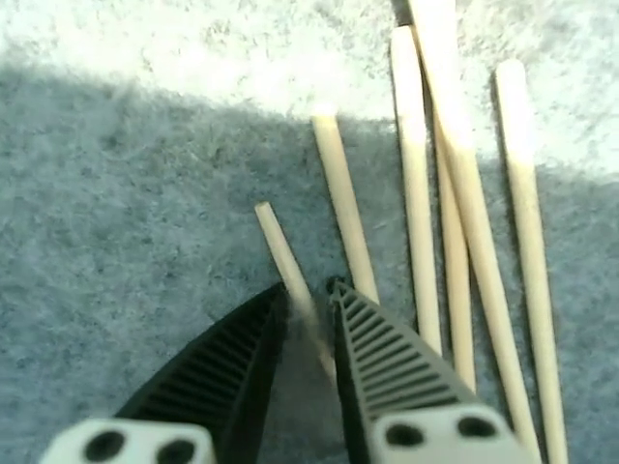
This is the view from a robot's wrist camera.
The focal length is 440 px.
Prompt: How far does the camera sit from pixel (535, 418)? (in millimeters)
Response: The depth is 132 mm.

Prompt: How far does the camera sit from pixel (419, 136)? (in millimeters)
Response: The depth is 100 mm.

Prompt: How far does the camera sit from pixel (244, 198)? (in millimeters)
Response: The depth is 107 mm.

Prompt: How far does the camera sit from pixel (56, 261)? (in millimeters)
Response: The depth is 115 mm.

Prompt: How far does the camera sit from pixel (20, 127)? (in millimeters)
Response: The depth is 102 mm.

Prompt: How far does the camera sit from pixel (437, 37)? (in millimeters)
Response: The depth is 92 mm.

